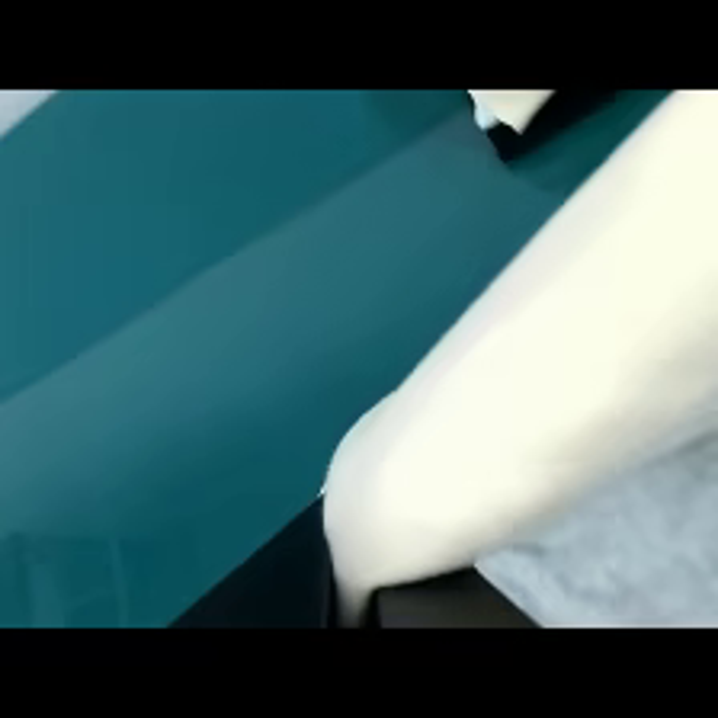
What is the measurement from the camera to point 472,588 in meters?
0.12

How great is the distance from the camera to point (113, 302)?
638 millimetres

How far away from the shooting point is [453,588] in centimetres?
11.8

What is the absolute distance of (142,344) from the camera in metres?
0.63
